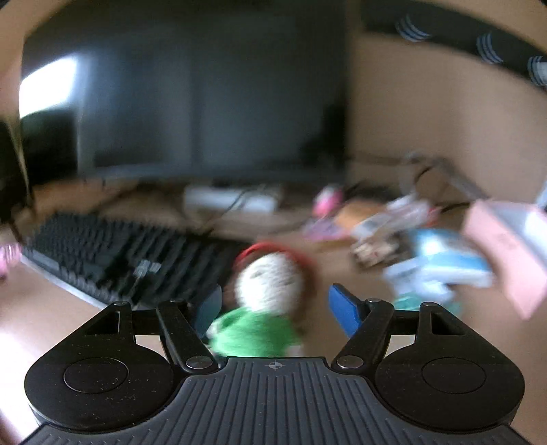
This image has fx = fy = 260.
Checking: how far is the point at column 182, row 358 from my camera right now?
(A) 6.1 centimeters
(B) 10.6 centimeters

A

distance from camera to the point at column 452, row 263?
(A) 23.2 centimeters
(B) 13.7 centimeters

A

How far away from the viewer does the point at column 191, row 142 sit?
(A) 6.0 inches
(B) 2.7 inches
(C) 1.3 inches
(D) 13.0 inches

D

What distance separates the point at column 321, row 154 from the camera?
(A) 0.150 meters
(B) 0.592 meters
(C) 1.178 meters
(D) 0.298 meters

D

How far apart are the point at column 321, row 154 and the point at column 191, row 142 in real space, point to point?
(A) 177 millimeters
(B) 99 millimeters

A

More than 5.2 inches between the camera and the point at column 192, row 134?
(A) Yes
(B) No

A

